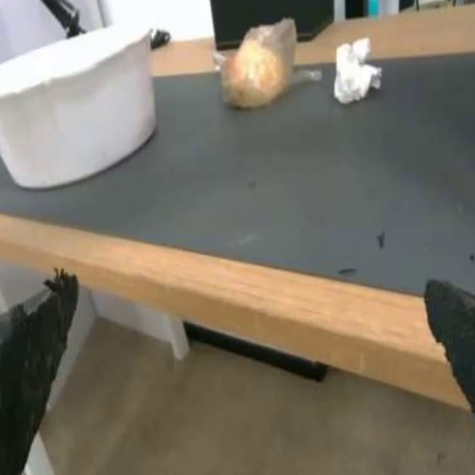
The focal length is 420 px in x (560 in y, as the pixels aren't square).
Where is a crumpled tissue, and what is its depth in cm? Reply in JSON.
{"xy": [355, 71], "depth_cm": 46.5}
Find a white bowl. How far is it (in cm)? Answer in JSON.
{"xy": [63, 100], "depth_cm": 42.1}
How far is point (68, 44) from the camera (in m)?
0.590
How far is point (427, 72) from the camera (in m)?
0.489
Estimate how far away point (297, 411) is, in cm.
122.5
